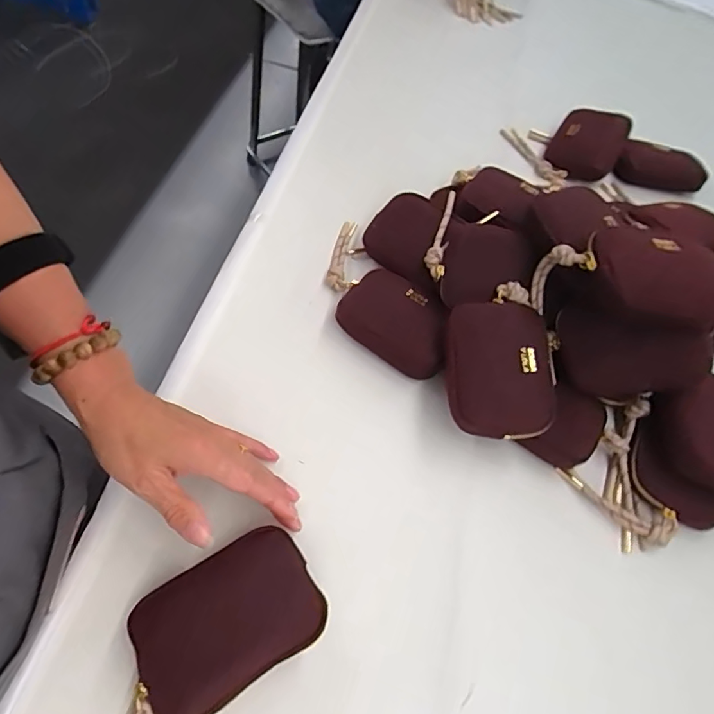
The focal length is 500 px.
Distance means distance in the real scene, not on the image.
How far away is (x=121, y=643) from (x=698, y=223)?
0.65m

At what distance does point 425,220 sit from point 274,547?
0.32m

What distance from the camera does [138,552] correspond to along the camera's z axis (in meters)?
0.35

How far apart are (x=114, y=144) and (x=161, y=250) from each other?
14.32 inches

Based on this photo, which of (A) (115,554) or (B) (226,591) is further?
(A) (115,554)

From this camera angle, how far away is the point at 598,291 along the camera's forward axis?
39.7cm

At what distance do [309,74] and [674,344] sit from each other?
112.1cm

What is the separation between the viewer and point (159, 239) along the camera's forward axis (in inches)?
68.57

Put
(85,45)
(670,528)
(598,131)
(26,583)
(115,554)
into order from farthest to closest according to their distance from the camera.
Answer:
(85,45) → (598,131) → (670,528) → (115,554) → (26,583)

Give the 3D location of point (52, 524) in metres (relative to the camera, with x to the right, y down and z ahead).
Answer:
(-0.189, 0.104, 0.309)

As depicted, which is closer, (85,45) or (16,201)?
(16,201)

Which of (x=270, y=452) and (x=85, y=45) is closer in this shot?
(x=270, y=452)

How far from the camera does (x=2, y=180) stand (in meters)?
0.29

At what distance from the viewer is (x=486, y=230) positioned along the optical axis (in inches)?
17.41

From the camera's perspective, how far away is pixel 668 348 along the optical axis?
39.6cm

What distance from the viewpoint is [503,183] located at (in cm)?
51.1

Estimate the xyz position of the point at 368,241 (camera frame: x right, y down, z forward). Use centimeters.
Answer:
(1.2, -11.2, 48.5)

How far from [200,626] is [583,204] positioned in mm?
439

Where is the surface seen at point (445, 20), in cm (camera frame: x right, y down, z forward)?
(13.7, -52.3, 77.5)

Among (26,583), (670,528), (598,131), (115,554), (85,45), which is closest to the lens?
(26,583)

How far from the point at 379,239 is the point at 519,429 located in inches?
8.64

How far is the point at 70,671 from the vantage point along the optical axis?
0.31 metres

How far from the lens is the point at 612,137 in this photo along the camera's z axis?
2.053 feet
